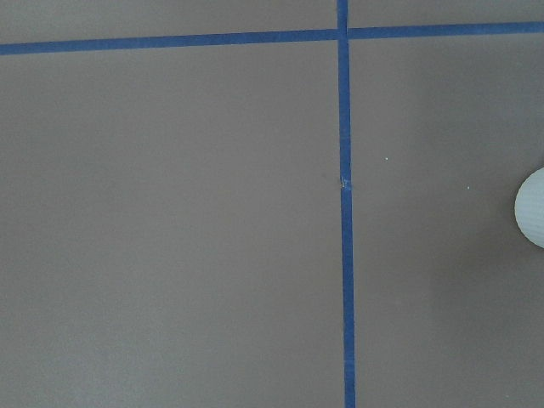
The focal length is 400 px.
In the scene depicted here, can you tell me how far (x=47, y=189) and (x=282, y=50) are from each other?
255mm

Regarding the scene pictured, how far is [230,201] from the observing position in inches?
14.43

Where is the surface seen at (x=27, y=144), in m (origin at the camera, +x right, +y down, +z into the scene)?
(-0.230, -0.059, 0.371)

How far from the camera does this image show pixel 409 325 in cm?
36.7

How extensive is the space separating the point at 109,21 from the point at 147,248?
21.2 centimetres

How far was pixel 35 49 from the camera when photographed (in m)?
0.366

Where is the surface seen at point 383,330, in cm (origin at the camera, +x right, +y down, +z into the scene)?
(10.4, 11.5, 36.8)

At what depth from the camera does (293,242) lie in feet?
1.201

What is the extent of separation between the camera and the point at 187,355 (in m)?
0.375

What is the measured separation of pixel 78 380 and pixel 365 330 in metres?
0.279

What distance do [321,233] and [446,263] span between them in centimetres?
11.8

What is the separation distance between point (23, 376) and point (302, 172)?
334 mm

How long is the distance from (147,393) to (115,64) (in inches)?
12.29

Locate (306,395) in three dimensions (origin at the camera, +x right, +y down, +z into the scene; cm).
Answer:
(3.2, 17.9, 37.3)

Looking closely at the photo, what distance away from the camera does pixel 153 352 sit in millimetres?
376

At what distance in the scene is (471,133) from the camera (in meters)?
0.355

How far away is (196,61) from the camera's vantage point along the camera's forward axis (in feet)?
1.184

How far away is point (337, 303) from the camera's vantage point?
367mm
